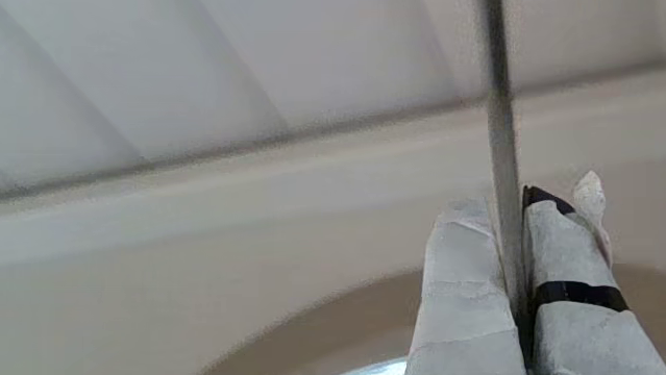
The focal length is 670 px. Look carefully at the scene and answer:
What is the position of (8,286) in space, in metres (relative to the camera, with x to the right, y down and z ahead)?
(-0.157, 0.050, 0.362)

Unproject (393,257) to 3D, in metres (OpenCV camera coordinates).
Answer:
(0.024, 0.028, 0.263)

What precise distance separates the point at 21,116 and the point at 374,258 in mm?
177

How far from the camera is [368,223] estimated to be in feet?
0.93

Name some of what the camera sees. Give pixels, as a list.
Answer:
- thin steel strip [495,73]

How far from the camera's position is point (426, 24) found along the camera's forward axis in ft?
0.81

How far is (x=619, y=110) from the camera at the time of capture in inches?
9.10

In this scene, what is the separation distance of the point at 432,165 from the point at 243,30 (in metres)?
0.09

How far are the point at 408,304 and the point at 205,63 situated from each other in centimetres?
12.7

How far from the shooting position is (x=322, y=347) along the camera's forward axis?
245 mm

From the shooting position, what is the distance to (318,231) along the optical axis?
0.29m

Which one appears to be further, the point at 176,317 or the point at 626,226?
the point at 176,317

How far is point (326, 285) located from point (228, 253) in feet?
0.19

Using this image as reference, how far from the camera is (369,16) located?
0.25m

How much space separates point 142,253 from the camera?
33.3cm

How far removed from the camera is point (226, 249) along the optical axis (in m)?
0.31
